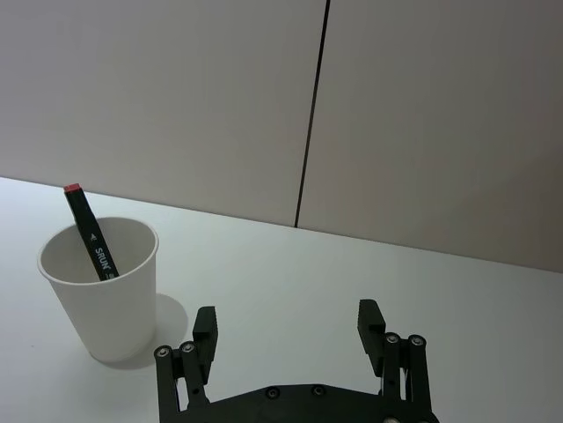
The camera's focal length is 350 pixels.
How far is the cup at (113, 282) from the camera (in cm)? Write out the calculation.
Physical size ≈ 7.8 cm
Edge pixels: (66, 311), (155, 258)
Apparent size = √((155 − 66)² + (311 − 258)²) = 104 px
Depth = focal length × physical size / apparent size = 350 × 7.8 / 104 = 26.2 cm
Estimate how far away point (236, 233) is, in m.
0.509
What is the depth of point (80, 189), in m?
0.296
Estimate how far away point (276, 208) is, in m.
0.522
